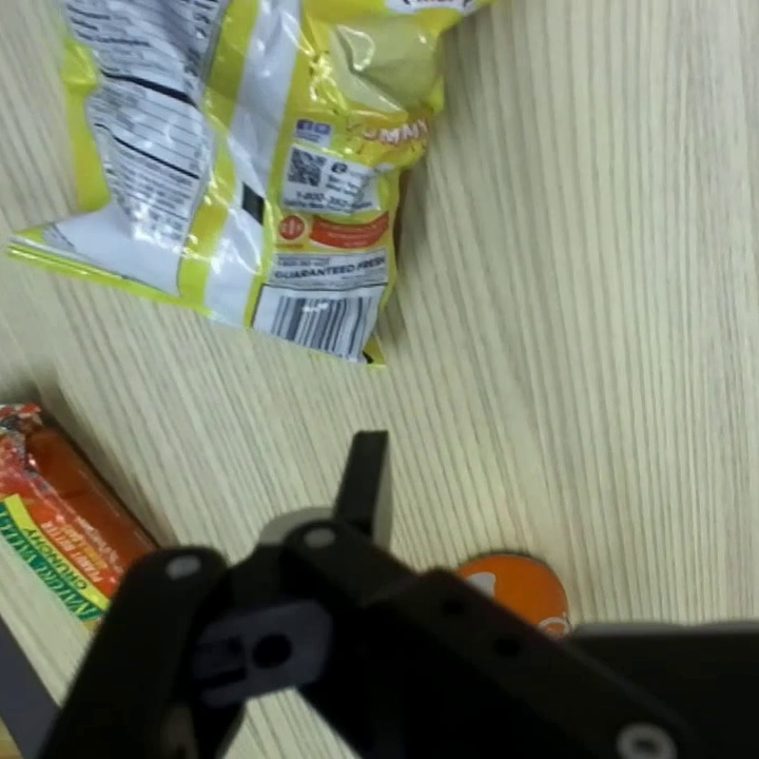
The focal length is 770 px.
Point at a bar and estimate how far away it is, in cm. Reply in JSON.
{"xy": [56, 511], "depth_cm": 30.4}
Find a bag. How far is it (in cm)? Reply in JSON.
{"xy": [253, 159], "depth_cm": 21.4}
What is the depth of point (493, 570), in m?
0.33
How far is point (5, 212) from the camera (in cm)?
27.8
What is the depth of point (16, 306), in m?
0.29
